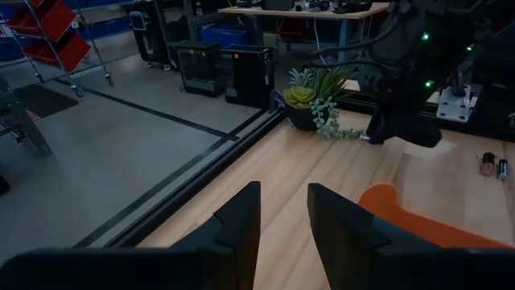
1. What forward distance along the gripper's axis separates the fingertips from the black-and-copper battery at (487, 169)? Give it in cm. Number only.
26.5
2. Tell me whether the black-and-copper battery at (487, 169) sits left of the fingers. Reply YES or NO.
NO.
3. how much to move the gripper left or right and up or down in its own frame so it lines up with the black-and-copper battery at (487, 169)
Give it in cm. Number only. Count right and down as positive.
(33.9, 11.1)
